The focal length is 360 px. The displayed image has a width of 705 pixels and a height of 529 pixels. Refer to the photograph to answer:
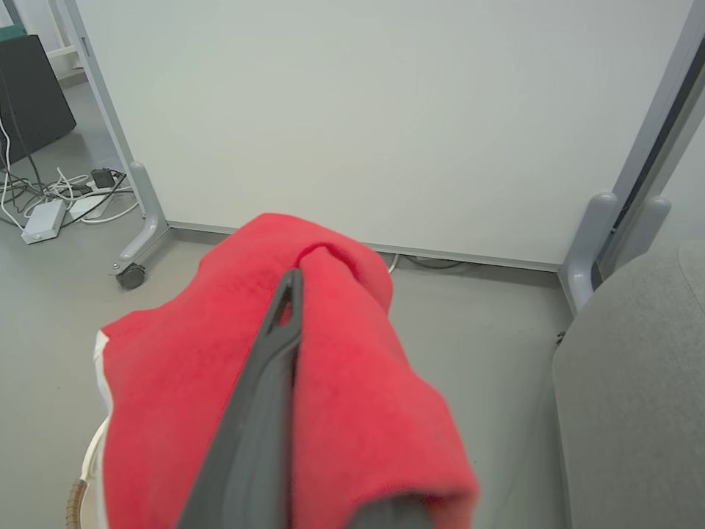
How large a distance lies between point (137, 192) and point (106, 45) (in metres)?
0.33

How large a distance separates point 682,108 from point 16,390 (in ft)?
4.00

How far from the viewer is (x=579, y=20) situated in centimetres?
50.0

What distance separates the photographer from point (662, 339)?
328 millimetres

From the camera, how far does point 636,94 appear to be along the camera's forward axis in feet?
1.78

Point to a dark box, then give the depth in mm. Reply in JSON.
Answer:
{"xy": [11, 96], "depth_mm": 1371}

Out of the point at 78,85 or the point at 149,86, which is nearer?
the point at 149,86

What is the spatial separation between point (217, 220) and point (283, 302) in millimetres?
850

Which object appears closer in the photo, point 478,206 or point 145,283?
point 478,206

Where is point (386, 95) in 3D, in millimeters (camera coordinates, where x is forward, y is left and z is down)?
(607, -56, -284)

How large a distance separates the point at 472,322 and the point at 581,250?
243mm

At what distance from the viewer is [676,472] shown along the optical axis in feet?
0.87

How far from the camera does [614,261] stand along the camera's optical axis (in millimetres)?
717

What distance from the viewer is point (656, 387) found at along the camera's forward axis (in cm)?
31.2

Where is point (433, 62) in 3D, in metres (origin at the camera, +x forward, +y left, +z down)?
(0.565, -0.125, -0.312)

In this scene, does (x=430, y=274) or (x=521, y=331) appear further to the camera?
(x=430, y=274)

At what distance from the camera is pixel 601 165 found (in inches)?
24.36

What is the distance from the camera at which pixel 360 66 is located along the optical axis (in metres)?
0.58
